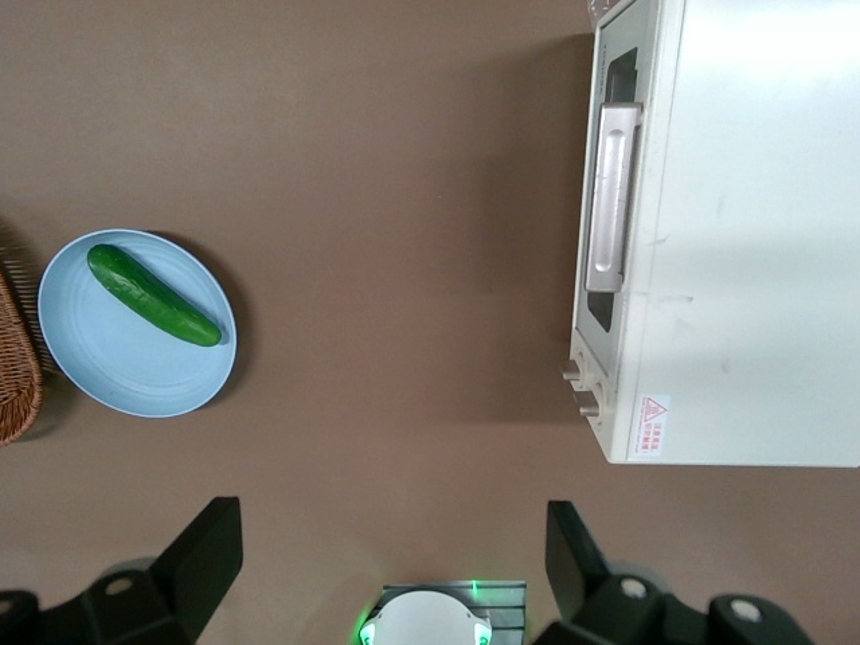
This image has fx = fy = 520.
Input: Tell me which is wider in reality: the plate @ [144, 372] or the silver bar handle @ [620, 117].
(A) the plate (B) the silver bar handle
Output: A
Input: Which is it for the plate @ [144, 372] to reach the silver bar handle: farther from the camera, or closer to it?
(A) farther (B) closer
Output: B
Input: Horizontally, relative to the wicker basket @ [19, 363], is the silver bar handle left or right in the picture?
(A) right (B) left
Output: A
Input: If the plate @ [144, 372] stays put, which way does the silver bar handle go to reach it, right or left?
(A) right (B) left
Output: B
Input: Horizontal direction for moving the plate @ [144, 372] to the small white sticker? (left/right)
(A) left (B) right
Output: B
